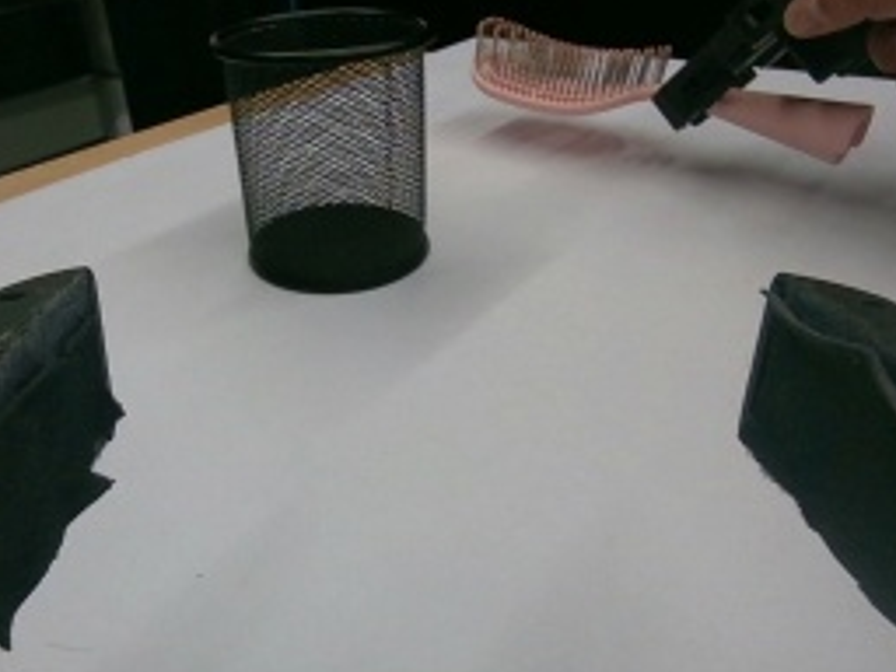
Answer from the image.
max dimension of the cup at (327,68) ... 5 in
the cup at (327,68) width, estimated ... 3 in
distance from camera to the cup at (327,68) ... 11 in
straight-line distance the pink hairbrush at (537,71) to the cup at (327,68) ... 9 in
